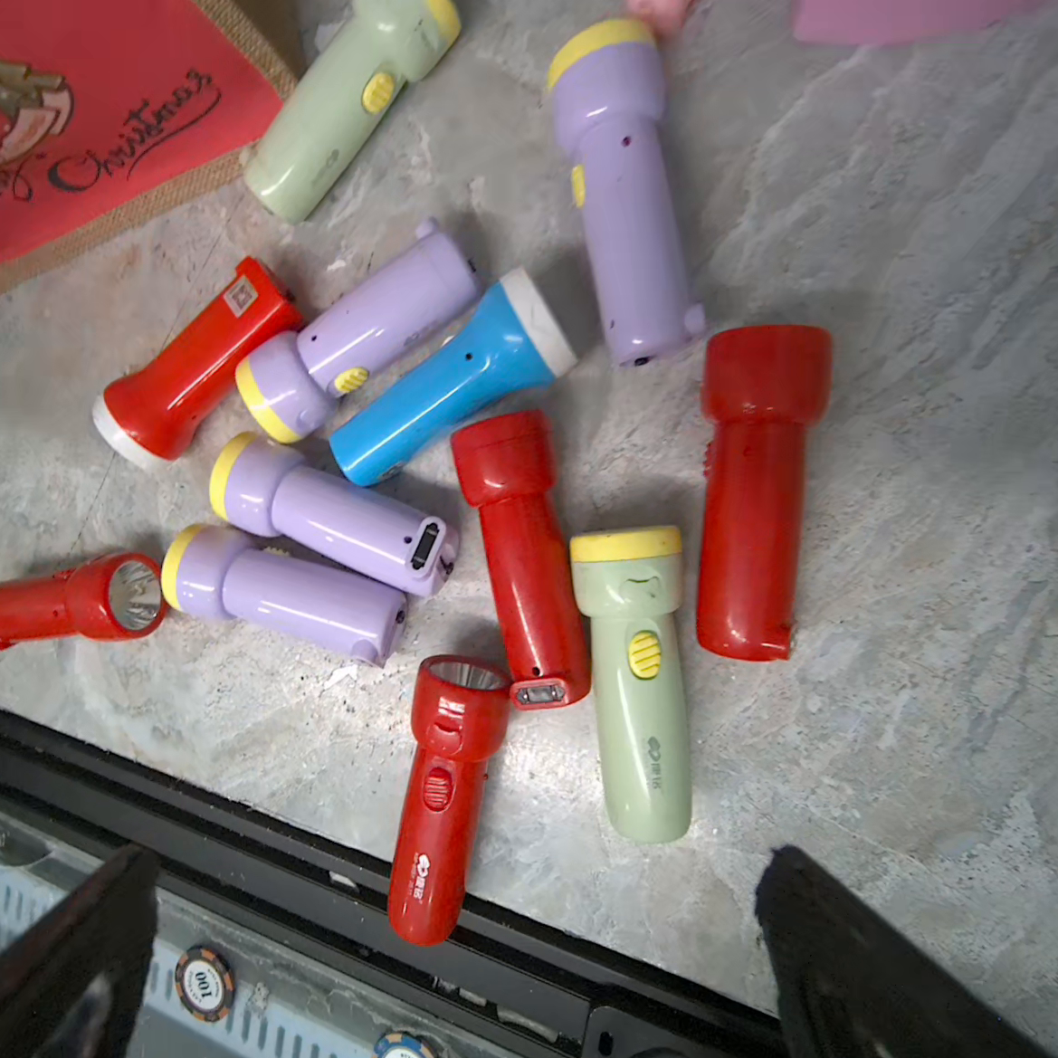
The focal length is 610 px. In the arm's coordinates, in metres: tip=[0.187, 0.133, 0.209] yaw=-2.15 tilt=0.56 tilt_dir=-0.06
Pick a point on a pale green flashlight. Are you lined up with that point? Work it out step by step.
Pale green flashlight: pixel (624, 563)
Going straight down, the gripper lands at: (568, 669)
Offset right in the image ≈ 0.023 m
Offset up in the image ≈ 0.044 m
Image right, in the arm's axes = (cos(yaw), sin(yaw)) = (cos(-2.15), sin(-2.15)) = (-0.547, -0.837)
Image up, in the arm's axes = (-sin(yaw), cos(yaw)) = (0.837, -0.547)
Move = offset right × image right + offset up × image up = 0.023 × (-0.547, -0.837) + 0.044 × (0.837, -0.547) = (0.024, -0.043) m
Goal = tip + move = (0.187, 0.133) + (0.024, -0.043) = (0.211, 0.090) m
Distance to move = √(0.024² + (-0.043)²) = 0.049 m
Lined up (within 0.02 m)? 0.049 ≥ 0.02, so no
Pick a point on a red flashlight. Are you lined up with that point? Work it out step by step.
Red flashlight: pixel (769, 367)
Going straight down, the gripper lands at: (568, 669)
Offset right in the image ≈ 0.075 m
Offset up in the image ≈ 0.112 m
Image right, in the arm's axes = (cos(yaw), sin(yaw)) = (cos(-2.15), sin(-2.15)) = (-0.547, -0.837)
Image up, in the arm's axes = (-sin(yaw), cos(yaw)) = (0.837, -0.547)
Move = offset right × image right + offset up × image up = 0.075 × (-0.547, -0.837) + 0.112 × (0.837, -0.547) = (0.053, -0.124) m
Goal = tip + move = (0.187, 0.133) + (0.053, -0.124) = (0.240, 0.009) m
Distance to move = √(0.053² + (-0.124)²) = 0.135 m
Lined up (within 0.02 m)? 0.135 ≥ 0.02, so no
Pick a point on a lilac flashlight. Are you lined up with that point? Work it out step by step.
Lilac flashlight: pixel (275, 495)
Going straight down, the gripper lands at: (568, 669)
Offset right in the image ≈ -0.140 m
Offset up in the image ≈ 0.071 m
Image right, in the arm's axes = (cos(yaw), sin(yaw)) = (cos(-2.15), sin(-2.15)) = (-0.547, -0.837)
Image up, in the arm's axes = (-sin(yaw), cos(yaw)) = (0.837, -0.547)
Move = offset right × image right + offset up × image up = -0.140 × (-0.547, -0.837) + 0.071 × (0.837, -0.547) = (0.136, 0.078) m
Goal = tip + move = (0.187, 0.133) + (0.136, 0.078) = (0.323, 0.211) m
Distance to move = √(0.136² + 0.078²) = 0.157 m
Lined up (within 0.02 m)? 0.157 ≥ 0.02, so no
